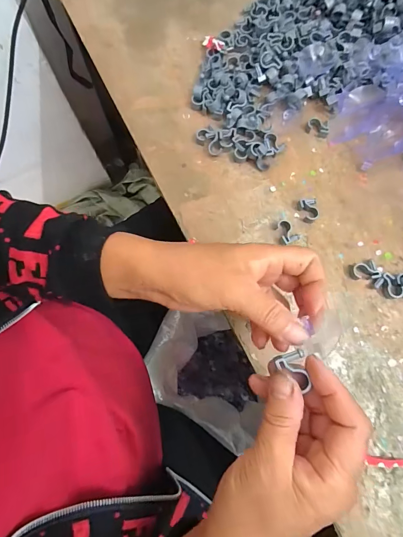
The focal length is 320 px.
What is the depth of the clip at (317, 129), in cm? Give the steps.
Edge pixels: (304, 128), (328, 128)
True size ≈ 2.7 cm
Size in pixels = 328 − 304 = 24 px
Depth = focal length × true size ÷ size in pixels = 320 × 2.7 ÷ 24 = 36.0 cm
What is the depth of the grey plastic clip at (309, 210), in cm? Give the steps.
Edge pixels: (308, 198), (308, 221)
True size ≈ 2.4 cm
Size in pixels = 221 − 198 = 23 px
Depth = focal length × true size ÷ size in pixels = 320 × 2.4 ÷ 23 = 33.4 cm
